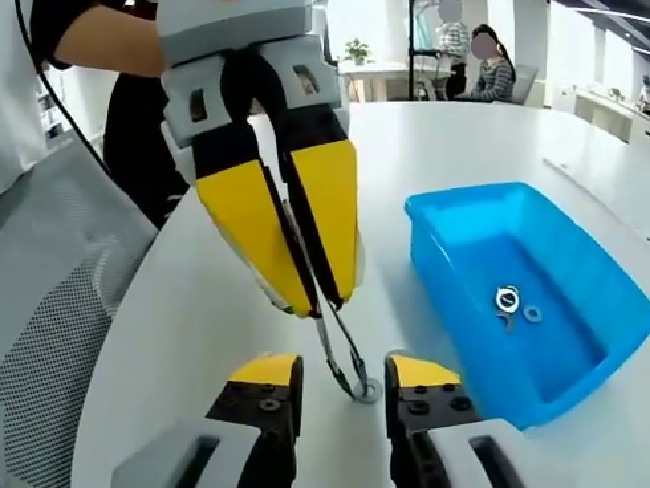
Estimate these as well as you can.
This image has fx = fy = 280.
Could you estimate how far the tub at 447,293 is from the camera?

I'd say 14.9 centimeters.

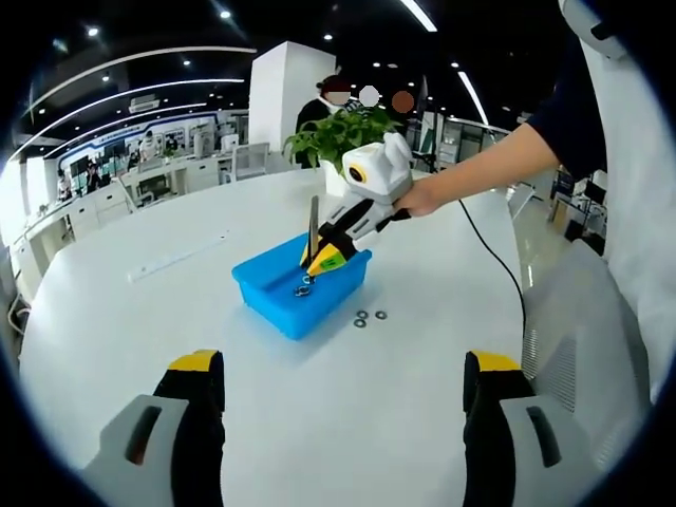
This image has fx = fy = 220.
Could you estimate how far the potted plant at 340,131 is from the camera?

I'd say 62.3 centimeters.

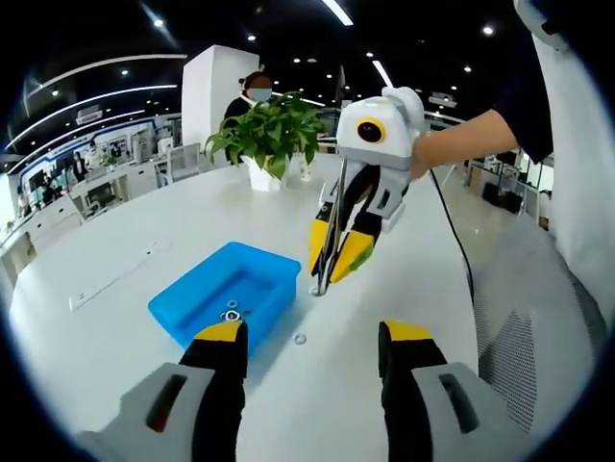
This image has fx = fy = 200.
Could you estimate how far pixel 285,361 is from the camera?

I'd say 18.2 centimeters.

